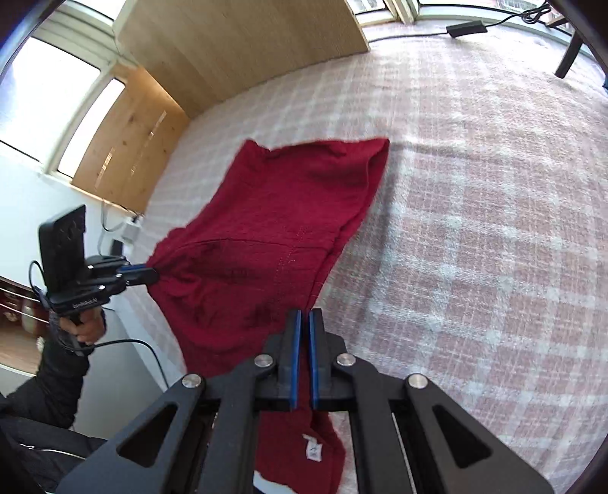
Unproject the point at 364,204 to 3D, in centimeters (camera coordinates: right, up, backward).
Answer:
(4.2, 3.6, -15.9)

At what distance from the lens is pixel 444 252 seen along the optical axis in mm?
152

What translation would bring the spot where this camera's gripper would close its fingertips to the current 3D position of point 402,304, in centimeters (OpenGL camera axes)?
(7.0, 0.1, -3.0)

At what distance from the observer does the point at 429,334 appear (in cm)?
14.2

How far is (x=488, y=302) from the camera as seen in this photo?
12.4cm

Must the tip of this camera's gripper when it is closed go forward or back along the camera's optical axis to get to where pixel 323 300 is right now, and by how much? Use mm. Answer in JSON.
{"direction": "forward", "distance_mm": 64}

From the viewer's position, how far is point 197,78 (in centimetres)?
37.7

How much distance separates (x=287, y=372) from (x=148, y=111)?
0.761 m

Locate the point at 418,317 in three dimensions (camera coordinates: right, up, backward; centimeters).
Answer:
(8.1, -4.4, -15.0)

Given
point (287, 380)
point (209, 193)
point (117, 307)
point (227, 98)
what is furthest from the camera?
point (117, 307)

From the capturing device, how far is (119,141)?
0.447 m

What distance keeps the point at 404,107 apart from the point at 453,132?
0.065 meters

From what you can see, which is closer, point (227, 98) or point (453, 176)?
point (453, 176)

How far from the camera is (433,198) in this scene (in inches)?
6.52

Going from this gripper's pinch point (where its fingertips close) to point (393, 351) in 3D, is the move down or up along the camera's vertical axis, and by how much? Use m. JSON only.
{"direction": "down", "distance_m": 0.033}

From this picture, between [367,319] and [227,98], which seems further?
[227,98]

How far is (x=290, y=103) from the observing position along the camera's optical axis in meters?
0.307

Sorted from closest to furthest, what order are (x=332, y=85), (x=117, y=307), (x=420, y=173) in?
(x=420, y=173) < (x=332, y=85) < (x=117, y=307)

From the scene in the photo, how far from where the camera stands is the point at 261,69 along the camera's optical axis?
1.100 ft

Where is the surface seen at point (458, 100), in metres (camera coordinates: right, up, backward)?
(0.161, 0.163, -0.168)

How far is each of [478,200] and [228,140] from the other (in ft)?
1.292

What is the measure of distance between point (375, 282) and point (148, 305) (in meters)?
0.430

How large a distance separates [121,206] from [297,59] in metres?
0.578

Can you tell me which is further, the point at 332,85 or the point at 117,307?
the point at 117,307

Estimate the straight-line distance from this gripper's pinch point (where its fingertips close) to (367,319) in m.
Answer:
0.063

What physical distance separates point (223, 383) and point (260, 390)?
0.013 meters

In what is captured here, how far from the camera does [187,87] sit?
412 millimetres
